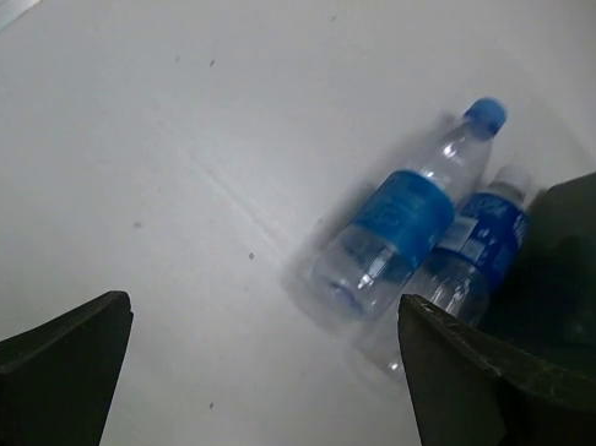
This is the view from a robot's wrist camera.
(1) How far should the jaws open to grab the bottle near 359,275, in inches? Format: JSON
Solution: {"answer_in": 2.3}
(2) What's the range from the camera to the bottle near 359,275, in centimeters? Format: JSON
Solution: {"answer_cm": 34.4}
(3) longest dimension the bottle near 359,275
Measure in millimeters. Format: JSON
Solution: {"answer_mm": 225}
